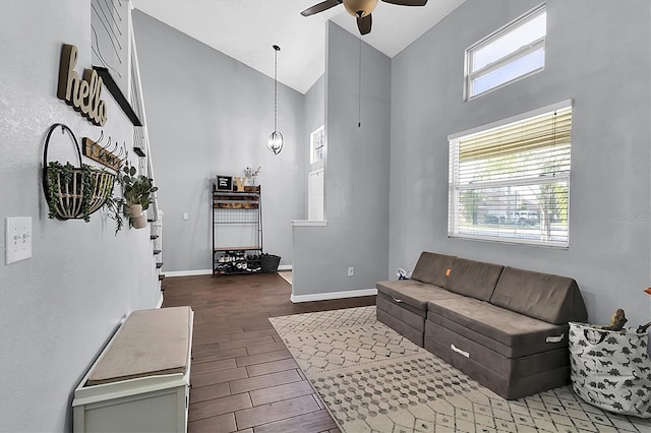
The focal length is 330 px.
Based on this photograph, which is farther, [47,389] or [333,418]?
[333,418]

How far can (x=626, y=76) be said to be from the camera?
231 cm

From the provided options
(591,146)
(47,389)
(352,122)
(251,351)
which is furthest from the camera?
(352,122)

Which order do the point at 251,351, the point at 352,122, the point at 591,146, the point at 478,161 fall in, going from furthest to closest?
the point at 352,122, the point at 478,161, the point at 251,351, the point at 591,146

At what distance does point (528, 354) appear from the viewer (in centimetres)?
225

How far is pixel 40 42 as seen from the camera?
1060 millimetres

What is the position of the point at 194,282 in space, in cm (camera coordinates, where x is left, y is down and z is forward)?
(231, 116, 582)

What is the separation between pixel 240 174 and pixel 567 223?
18.5 ft

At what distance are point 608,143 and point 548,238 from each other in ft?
2.81

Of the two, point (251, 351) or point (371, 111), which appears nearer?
point (251, 351)

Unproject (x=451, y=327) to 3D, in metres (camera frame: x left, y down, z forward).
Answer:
(-1.04, 0.92, 2.72)

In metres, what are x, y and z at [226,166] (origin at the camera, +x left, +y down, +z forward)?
(2.01, -1.02, 6.69)

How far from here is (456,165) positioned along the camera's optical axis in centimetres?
387

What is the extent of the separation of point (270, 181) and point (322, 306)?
11.5ft

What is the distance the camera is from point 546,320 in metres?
2.46

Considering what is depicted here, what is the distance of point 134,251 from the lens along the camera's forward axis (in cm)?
258

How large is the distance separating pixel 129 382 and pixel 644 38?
3.63 m

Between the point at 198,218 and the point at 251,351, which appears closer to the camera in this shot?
the point at 251,351

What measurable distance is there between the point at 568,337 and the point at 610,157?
135 centimetres

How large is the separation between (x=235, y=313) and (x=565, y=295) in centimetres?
338

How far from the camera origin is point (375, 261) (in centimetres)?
508

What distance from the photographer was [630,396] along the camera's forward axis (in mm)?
1996

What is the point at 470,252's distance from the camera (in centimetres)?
361
